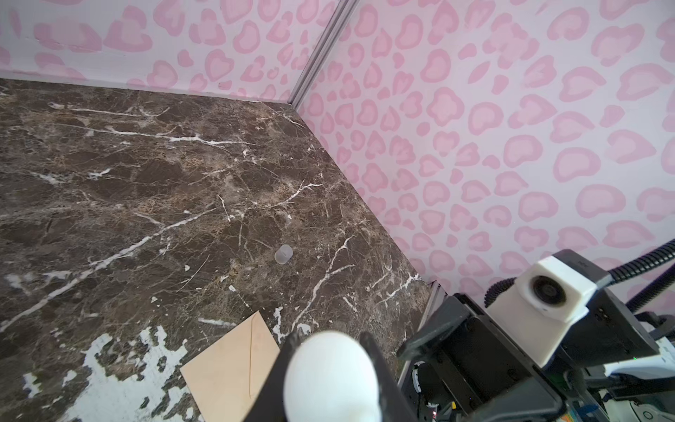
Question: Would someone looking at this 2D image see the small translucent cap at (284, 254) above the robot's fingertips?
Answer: yep

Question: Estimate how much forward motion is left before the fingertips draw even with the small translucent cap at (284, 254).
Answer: roughly 28.2 centimeters

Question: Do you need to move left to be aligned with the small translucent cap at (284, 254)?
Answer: yep

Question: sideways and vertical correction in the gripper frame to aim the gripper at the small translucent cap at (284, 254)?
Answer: left by 7.4 centimeters and down by 16.5 centimeters

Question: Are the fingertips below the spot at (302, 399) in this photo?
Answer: nope

